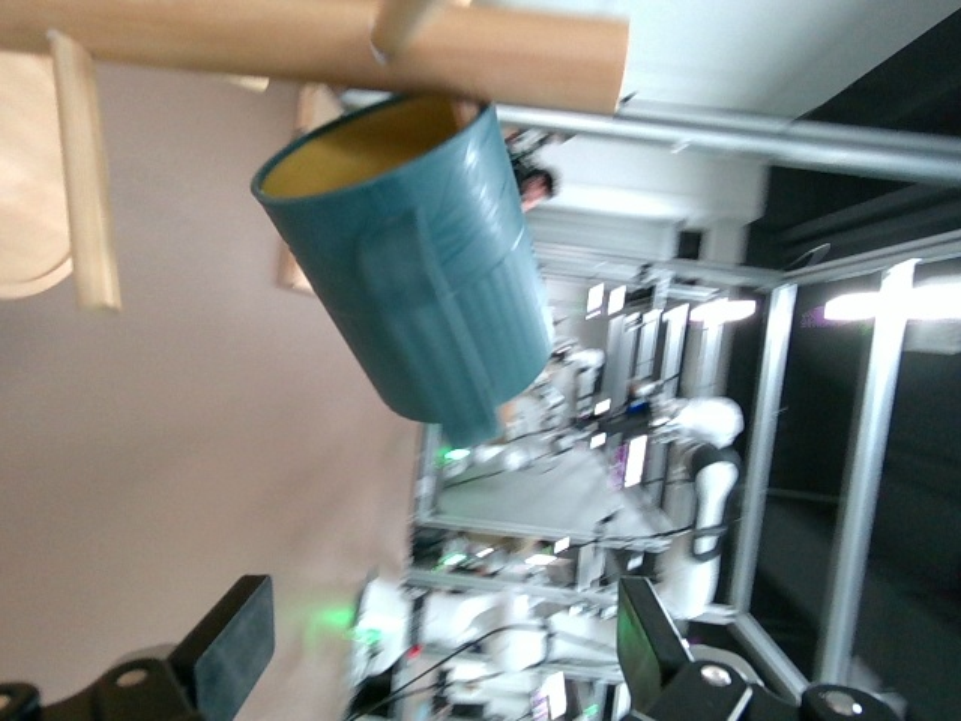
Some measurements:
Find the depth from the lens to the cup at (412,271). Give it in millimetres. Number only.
169
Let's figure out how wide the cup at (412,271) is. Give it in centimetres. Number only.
7.1
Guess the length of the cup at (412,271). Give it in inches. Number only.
4.5
